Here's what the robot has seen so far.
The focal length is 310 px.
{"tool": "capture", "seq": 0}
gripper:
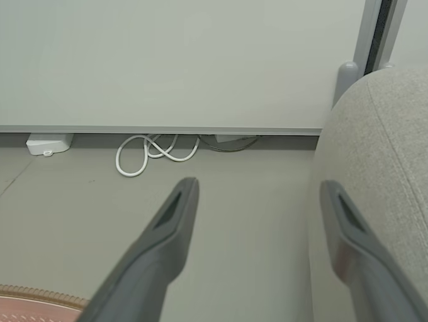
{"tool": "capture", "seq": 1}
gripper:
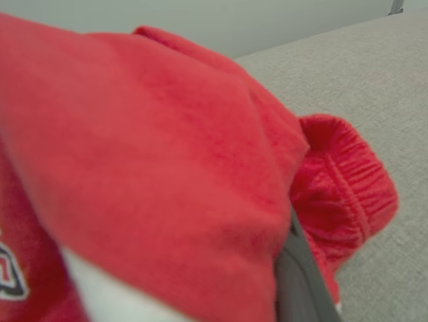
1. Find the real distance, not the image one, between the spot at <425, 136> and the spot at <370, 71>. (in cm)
Somewhere around 10.9 cm.
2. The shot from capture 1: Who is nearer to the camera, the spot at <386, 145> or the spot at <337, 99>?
the spot at <386, 145>
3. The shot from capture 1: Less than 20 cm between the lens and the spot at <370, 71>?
no
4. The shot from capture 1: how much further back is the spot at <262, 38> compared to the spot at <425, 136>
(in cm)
Around 45.8 cm, I think.
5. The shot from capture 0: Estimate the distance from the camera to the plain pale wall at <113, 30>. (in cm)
61.7 cm from the camera.
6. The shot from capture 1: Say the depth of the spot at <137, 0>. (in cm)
Approximately 48.4 cm.
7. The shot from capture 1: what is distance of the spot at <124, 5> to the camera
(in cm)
Roughly 47.9 cm from the viewpoint.
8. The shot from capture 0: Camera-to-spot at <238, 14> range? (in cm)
Roughly 56.5 cm from the viewpoint.
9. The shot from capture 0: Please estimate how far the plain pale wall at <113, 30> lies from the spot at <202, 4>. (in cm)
They're about 17.8 cm apart.
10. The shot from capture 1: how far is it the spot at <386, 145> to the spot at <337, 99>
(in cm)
Best guess: 7.1 cm.
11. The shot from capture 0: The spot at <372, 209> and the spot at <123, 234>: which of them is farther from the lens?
I'd go with the spot at <123, 234>.
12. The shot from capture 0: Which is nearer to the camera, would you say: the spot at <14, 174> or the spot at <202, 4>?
The spot at <202, 4> is closest.
